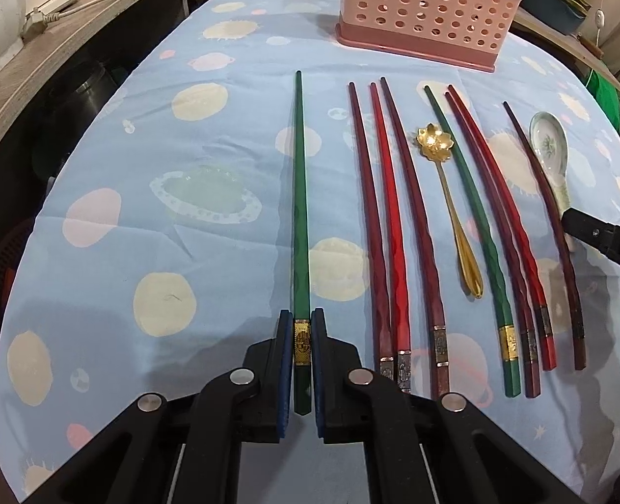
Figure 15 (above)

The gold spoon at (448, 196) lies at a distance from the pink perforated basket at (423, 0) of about 19.8 cm.
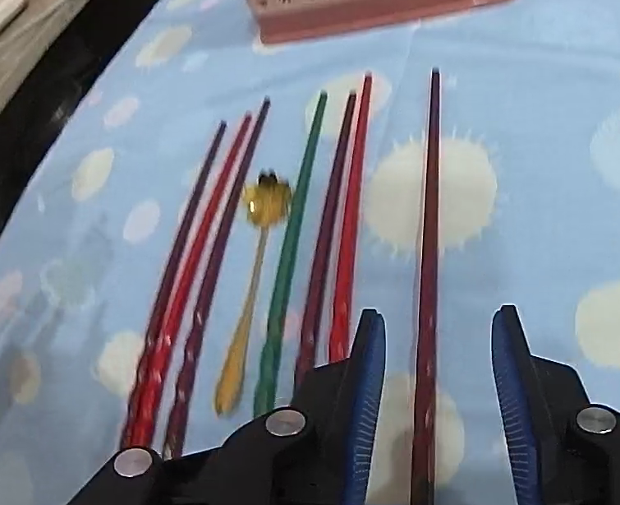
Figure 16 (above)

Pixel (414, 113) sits 25.0 cm from the camera.
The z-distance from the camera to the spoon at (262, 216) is 25.3 cm.
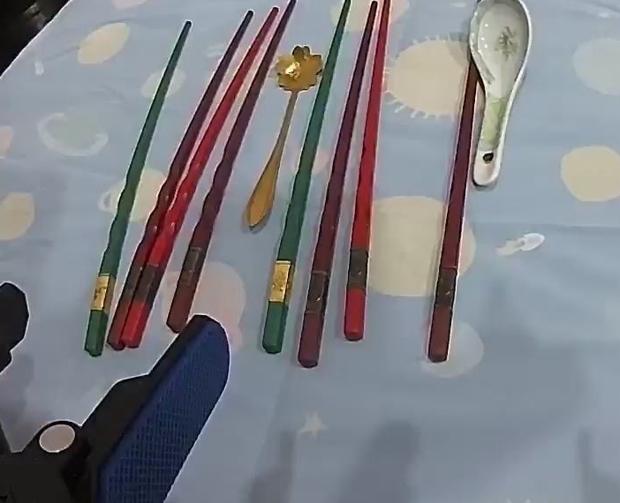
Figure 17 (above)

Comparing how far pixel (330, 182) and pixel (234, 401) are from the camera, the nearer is pixel (234, 401).
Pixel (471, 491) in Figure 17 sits 17.5 cm from the camera.
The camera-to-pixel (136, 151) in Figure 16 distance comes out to 34.4 cm.
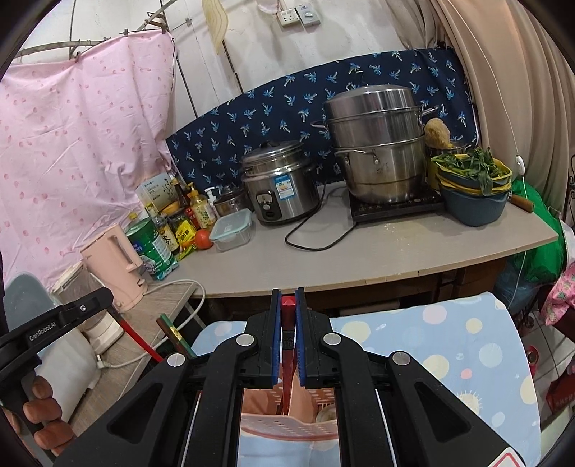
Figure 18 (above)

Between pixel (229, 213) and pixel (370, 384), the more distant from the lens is pixel (229, 213).
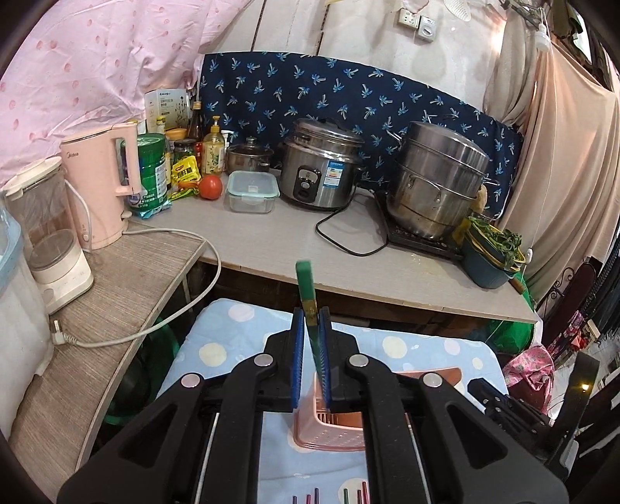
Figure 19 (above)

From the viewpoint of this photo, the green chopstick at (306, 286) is 10.6 cm away.
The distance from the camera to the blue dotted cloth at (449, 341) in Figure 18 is 26.7 cm.
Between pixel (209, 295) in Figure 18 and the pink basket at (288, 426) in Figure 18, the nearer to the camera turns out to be the pink basket at (288, 426) in Figure 18.
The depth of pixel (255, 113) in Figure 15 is 19.5 cm.
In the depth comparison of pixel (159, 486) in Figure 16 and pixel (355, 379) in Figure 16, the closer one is pixel (159, 486) in Figure 16.
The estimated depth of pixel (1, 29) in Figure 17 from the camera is 57.2 cm.
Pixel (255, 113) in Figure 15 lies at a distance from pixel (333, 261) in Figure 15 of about 12.2 cm.
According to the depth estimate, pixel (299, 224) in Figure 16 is 24.3 cm from the camera.
